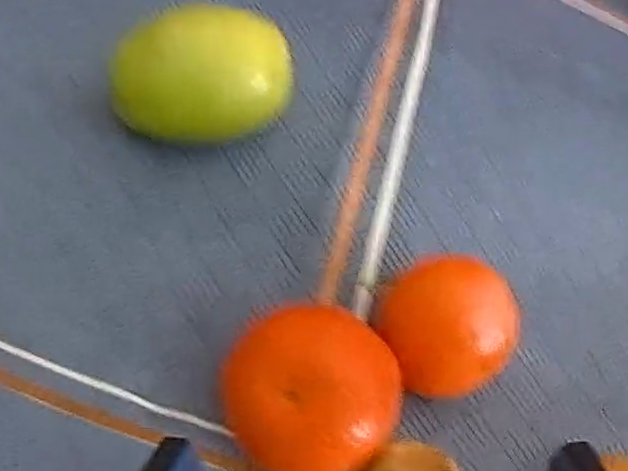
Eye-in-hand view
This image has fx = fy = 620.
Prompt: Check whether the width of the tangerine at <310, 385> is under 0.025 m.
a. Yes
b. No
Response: b

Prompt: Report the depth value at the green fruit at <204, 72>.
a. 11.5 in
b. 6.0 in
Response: b

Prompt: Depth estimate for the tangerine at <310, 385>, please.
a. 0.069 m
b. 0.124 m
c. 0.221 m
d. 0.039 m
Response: b

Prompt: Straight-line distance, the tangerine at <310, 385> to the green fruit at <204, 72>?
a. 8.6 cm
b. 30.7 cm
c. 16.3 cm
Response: a

